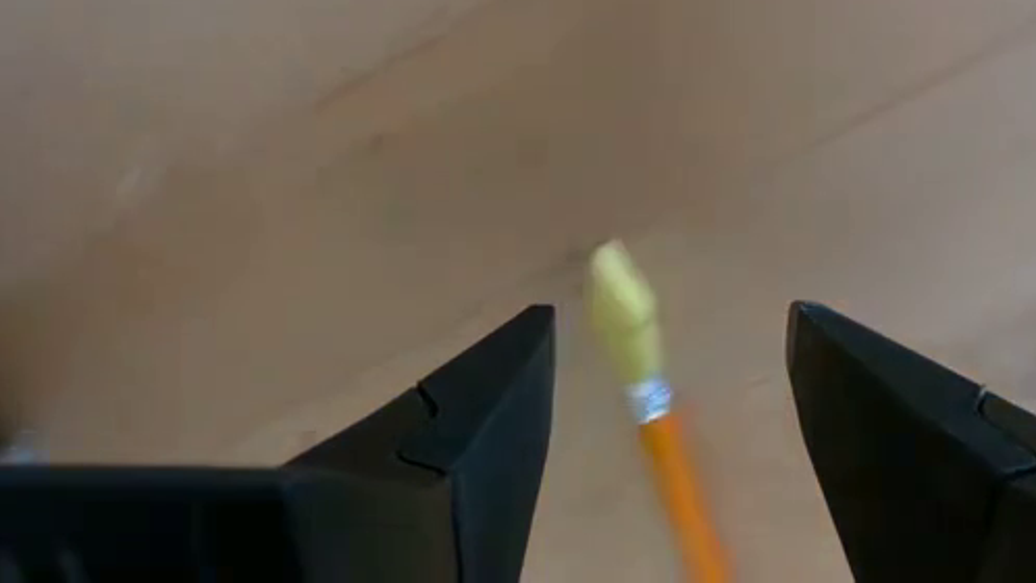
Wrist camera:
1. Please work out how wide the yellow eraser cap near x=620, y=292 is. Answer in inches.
around 0.5 inches
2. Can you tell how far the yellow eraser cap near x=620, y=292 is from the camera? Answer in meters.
around 0.134 meters
